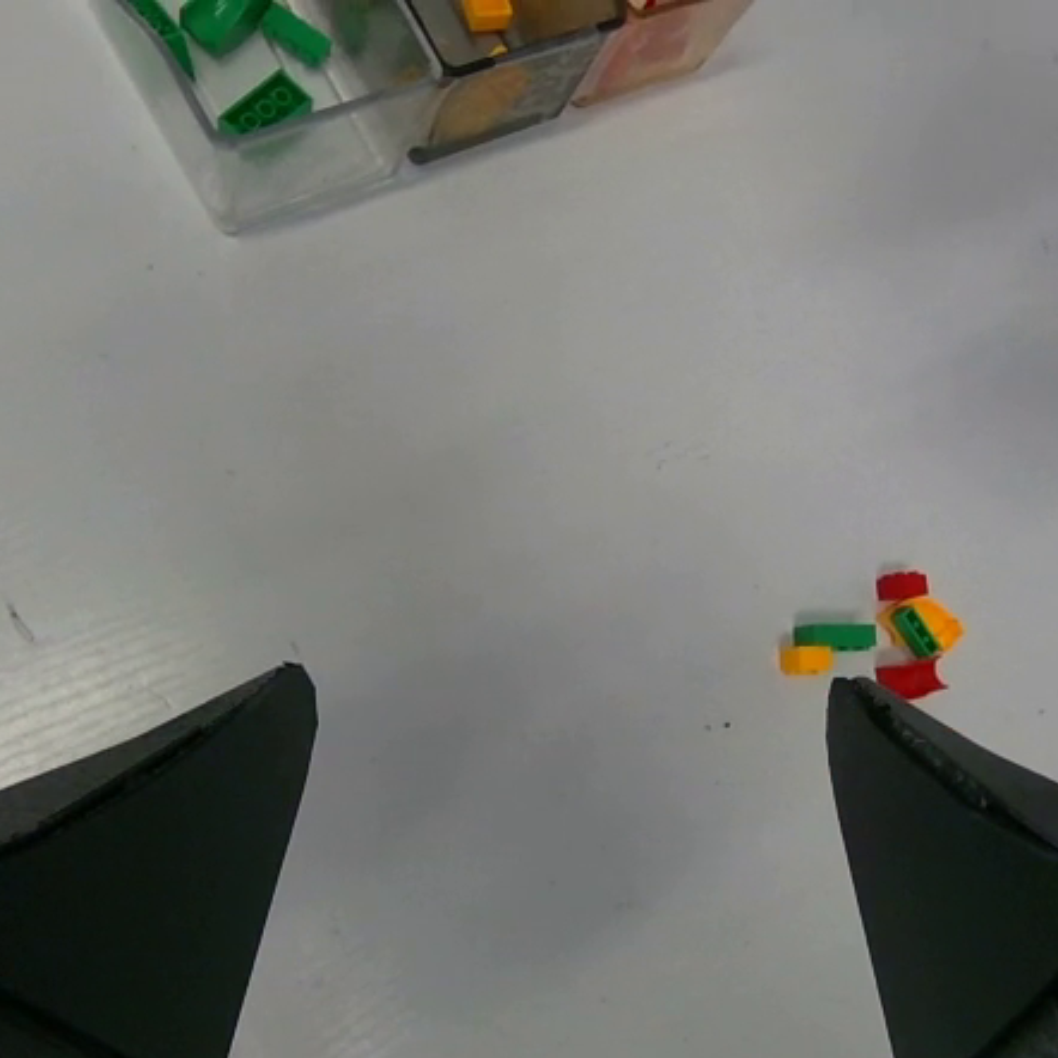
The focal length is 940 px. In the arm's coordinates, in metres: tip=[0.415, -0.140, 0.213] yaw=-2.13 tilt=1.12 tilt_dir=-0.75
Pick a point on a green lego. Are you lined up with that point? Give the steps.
Green lego: pixel (276, 96)
Going straight down, the gripper lands at: (381, 733)
Gap right in the image ≈ -0.056 m
Gap up in the image ≈ 0.228 m
Image right, in the arm's axes = (cos(yaw), sin(yaw)) = (cos(-2.13), sin(-2.13)) = (-0.531, -0.848)
Image up, in the arm's axes = (-sin(yaw), cos(yaw)) = (0.848, -0.531)
Move = gap right × image right + gap up × image up = -0.056 × (-0.531, -0.848) + 0.228 × (0.848, -0.531) = (0.223, -0.074) m
Goal = tip + move = (0.415, -0.140) + (0.223, -0.074) = (0.638, -0.214) m
Distance to move = √(0.223² + (-0.074)²) = 0.235 m
Lined up (within 0.02 m)? 0.235 ≥ 0.02, so no
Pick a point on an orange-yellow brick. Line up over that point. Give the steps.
Orange-yellow brick: pixel (795, 659)
Going straight down, the gripper lands at: (381, 733)
Gap right in the image ≈ 0.168 m
Gap up in the image ≈ 0.035 m
Image right, in the arm's axes = (cos(yaw), sin(yaw)) = (cos(-2.13), sin(-2.13)) = (-0.531, -0.848)
Image up, in the arm's axes = (-sin(yaw), cos(yaw)) = (0.848, -0.531)
Move = gap right × image right + gap up × image up = 0.168 × (-0.531, -0.848) + 0.035 × (0.848, -0.531) = (-0.060, -0.161) m
Goal = tip + move = (0.415, -0.140) + (-0.060, -0.161) = (0.355, -0.301) m
Distance to move = √((-0.060)² + (-0.161)²) = 0.172 m
Lined up already (within 0.02 m)? 0.172 ≥ 0.02, so no
